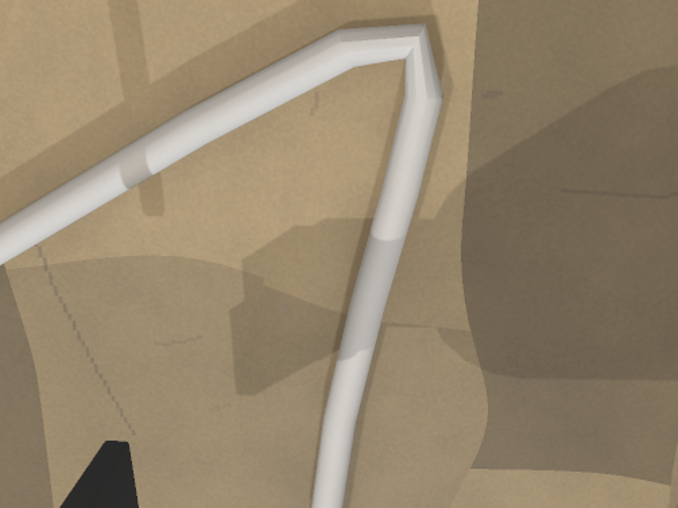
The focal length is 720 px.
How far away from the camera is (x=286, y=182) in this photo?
0.445ft

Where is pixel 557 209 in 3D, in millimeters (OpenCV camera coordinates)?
(41, -8, 132)

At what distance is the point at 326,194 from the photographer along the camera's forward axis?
0.136 m

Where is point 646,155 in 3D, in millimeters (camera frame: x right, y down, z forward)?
(56, -18, 127)

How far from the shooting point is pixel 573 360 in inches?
5.63

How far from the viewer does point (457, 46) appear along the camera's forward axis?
0.124m

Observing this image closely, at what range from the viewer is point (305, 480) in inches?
6.30

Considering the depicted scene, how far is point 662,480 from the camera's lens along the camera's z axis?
15.1 centimetres

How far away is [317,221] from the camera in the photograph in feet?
0.453

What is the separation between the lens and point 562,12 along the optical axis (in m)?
0.120

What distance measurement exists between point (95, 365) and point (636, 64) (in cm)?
12.1

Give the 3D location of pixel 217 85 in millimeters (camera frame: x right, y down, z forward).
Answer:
(-22, -30, 131)

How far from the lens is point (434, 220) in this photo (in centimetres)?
13.5
